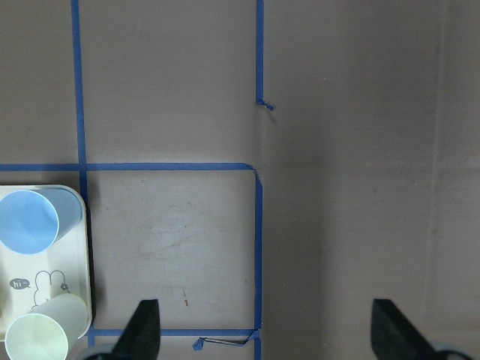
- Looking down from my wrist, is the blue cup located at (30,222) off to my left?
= yes
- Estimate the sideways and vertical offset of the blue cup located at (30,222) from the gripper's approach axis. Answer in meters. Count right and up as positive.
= [-0.287, -0.028]
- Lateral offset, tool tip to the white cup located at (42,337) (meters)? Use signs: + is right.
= -0.282
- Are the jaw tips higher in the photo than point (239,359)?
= yes
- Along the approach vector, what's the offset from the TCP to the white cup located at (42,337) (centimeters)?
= 28.2
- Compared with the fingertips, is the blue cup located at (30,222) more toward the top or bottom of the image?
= top
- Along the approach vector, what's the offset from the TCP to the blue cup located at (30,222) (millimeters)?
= 283
